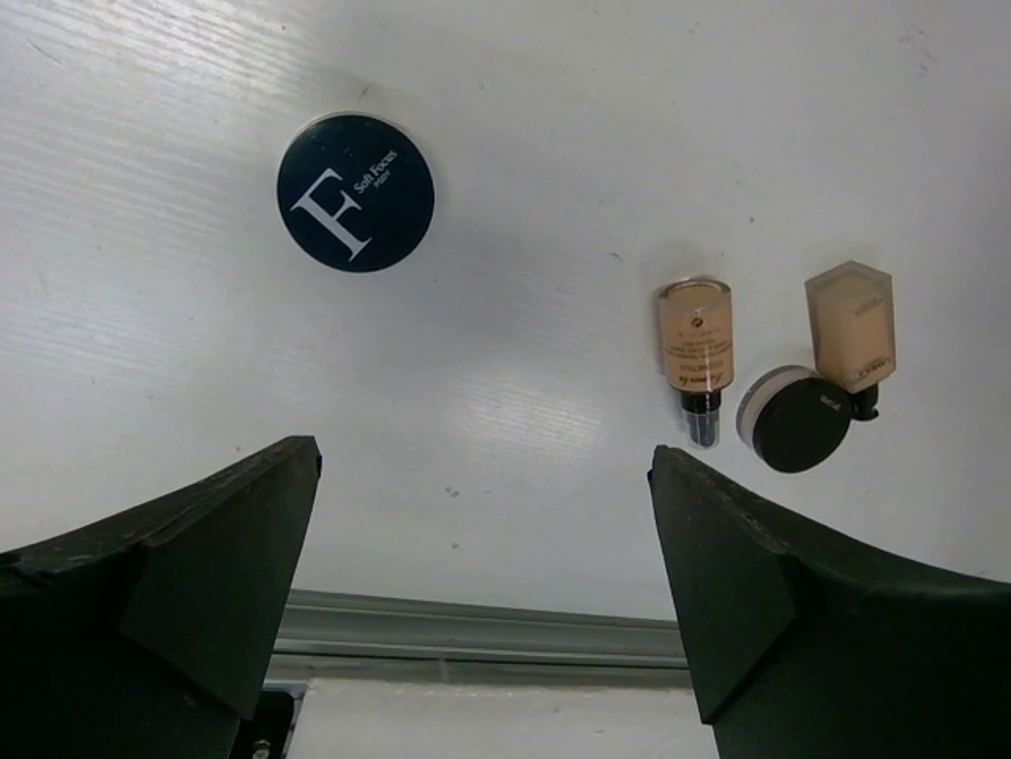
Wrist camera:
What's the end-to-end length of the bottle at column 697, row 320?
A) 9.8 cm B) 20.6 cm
A

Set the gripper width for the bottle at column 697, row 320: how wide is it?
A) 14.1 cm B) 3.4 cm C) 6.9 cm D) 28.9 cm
B

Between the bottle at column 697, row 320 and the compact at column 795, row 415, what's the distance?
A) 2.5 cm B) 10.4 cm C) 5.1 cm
B

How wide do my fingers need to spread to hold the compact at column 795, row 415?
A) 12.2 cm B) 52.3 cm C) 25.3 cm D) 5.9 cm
D

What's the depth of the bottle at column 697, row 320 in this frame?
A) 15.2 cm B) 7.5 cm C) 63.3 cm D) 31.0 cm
D

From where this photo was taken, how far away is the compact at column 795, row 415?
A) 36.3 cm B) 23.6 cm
A

